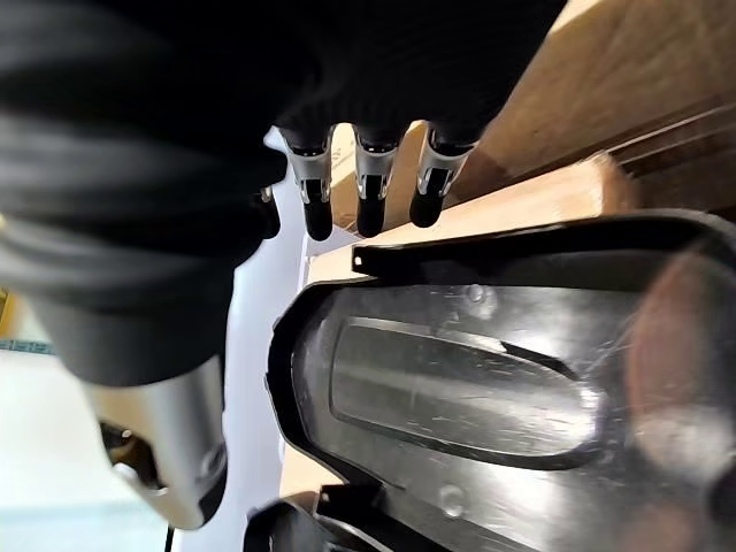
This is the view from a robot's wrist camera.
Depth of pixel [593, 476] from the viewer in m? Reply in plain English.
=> About 0.14 m from the camera.
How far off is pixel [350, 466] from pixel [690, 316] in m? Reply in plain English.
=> Straight line: 0.19 m.
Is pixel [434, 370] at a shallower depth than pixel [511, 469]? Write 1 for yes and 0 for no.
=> 0
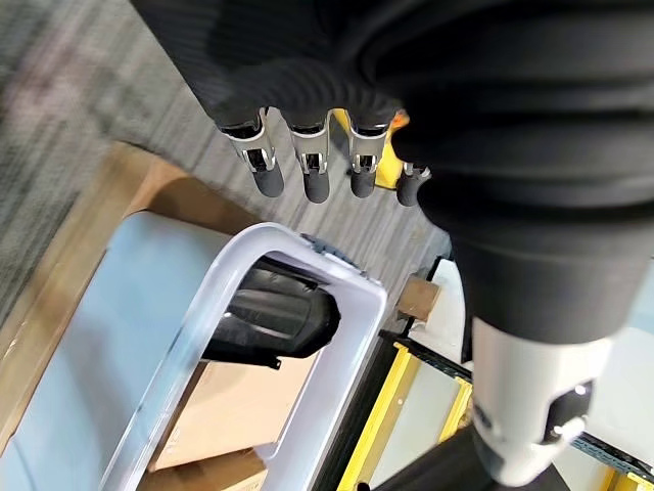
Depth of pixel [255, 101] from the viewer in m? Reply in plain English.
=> About 0.09 m from the camera.
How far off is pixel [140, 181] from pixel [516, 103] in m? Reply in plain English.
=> Straight line: 0.52 m.
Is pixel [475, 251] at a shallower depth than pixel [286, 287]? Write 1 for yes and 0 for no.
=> 1
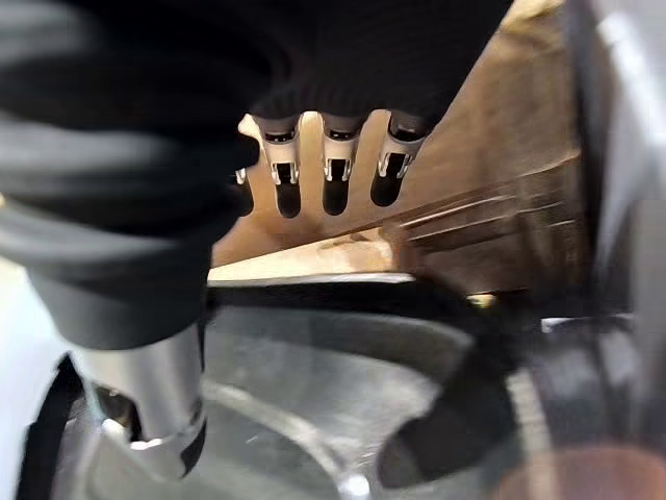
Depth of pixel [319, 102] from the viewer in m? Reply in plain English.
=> About 0.08 m from the camera.
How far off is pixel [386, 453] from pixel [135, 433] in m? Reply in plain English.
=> Straight line: 0.08 m.
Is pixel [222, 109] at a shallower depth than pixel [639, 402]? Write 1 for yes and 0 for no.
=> 1
